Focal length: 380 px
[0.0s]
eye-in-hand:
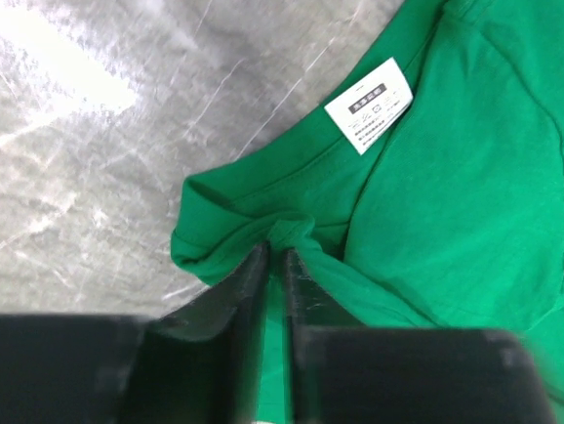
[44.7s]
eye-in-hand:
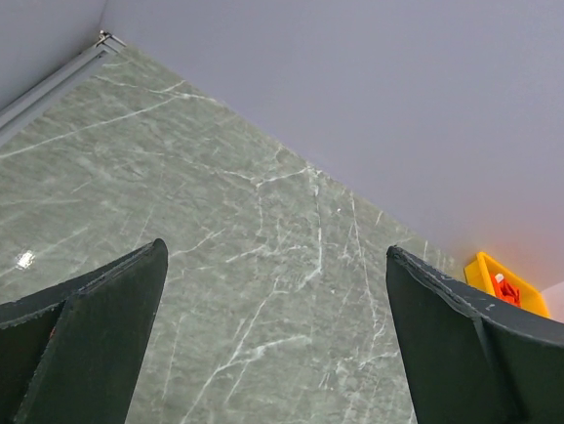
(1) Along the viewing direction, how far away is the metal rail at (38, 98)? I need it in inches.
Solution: ~20.7in
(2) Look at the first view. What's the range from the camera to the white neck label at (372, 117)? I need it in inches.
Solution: ~6.0in
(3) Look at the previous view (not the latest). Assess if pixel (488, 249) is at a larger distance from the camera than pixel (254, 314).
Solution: yes
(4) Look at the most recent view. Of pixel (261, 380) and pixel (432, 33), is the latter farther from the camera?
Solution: yes
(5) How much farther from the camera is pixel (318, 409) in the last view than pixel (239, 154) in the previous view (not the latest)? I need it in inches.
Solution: 13.3in
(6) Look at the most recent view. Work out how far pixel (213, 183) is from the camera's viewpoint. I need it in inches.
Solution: ~24.5in
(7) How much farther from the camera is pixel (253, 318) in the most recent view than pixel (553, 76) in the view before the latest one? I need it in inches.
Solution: 14.2in
